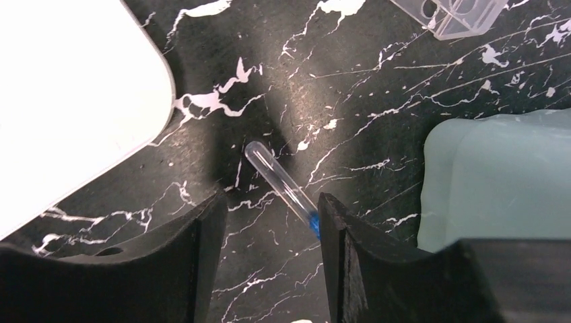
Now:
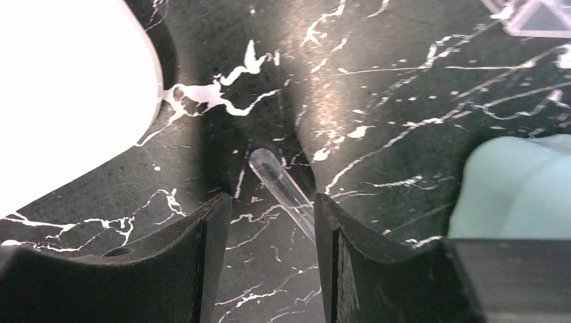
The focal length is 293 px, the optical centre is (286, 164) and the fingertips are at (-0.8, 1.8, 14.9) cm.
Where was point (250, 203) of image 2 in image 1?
[248, 190]
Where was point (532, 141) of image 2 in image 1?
[475, 121]
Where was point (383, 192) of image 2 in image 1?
[359, 175]
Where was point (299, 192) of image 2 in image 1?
[289, 178]
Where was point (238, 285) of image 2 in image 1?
[243, 270]
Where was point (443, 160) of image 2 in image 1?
[405, 144]
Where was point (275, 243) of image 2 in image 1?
[272, 227]
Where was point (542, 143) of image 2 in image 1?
[483, 122]
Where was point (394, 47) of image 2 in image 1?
[350, 55]
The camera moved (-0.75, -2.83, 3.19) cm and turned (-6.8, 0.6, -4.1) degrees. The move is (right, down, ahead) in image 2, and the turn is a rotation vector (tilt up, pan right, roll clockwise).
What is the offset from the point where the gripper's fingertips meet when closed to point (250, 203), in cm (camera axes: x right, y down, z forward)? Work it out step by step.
Same point in image 1: (248, 190)
Lens distortion: small
Corrected for the turn = (248, 190) rotated by (6.8, -0.6, 4.1) degrees = (244, 152)
Parallax in y = 152 − 203 = -51 px
Pixels from centre = 152 − 164 = -12 px
Depth = (focal length × move down − pixels from centre × move ahead) / parallax = (293 × (-2.83) − (-12) × 3.19) / (-51) = (-829.19 − (-38.28)) / (-51) = -790.91 / (-51) = 15.5 cm
Right of the camera = (x − centre x) × depth / focal length = (250 − 286) × 15.5 / 293 = -1.9 cm
Down from the camera = (y − centre y) × depth / focal length = (203 − 164) × 15.5 / 293 = 2.1 cm
From the fingertips = (right, down, depth) − fingertips = (-1.9, 2.1, 15.5) − (-0.8, 1.8, 14.9) = (-1.1, 0.3, 0.6) cm
Between the fingers? yes
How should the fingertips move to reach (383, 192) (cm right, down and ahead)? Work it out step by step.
Same point in image 1: (359, 175)
Lens distortion: small
Corrected for the turn = (359, 175) rotated by (6.8, -0.6, 4.1) degrees = (356, 145)
Parallax in y = 145 − 192 = -47 px
Pixels from centre = 145 − 164 = -19 px
Depth = (focal length × move down − pixels from centre × move ahead) / parallax = (293 × (-2.83) − (-19) × 3.19) / (-47) = (-829.19 − (-60.61)) / (-47) = -768.58 / (-47) = 16.4 cm
Right of the camera = (x − centre x) × depth / focal length = (383 − 286) × 16.4 / 293 = 5.4 cm
Down from the camera = (y − centre y) × depth / focal length = (192 − 164) × 16.4 / 293 = 1.6 cm
From the fingertips = (right, down, depth) − fingertips = (5.4, 1.6, 16.4) − (-0.8, 1.8, 14.9) = (6.2, -0.2, 1.5) cm
Between the fingers? no
